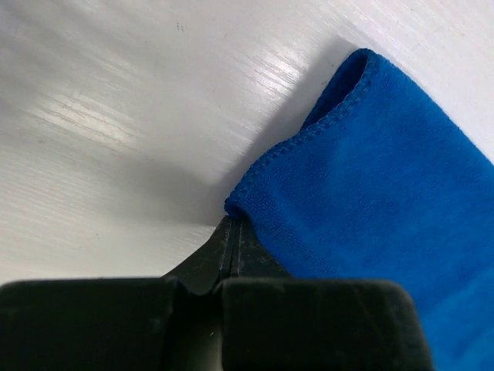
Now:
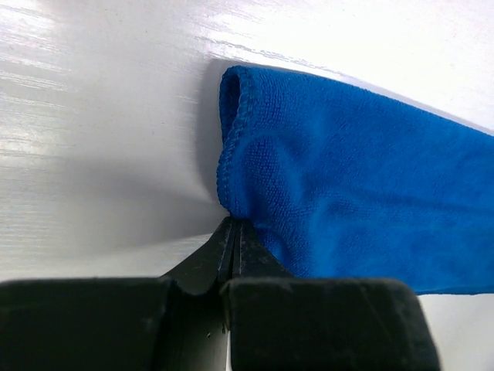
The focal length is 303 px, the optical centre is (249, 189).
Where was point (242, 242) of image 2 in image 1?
on the gripper
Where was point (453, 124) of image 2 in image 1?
out of view
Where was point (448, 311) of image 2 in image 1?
out of view
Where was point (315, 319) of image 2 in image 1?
on the gripper
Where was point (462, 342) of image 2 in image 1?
out of view
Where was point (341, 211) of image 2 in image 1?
hidden
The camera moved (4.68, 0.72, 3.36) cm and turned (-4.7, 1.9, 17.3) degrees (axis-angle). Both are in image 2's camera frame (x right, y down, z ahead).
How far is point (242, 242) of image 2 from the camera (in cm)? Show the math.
Same point in image 1: it moves with the camera, so can't triangulate
Estimated depth ≈ 10.6 cm
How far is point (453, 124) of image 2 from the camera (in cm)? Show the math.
Same point in image 1: out of view, so can't triangulate
Estimated depth ≈ 16.6 cm
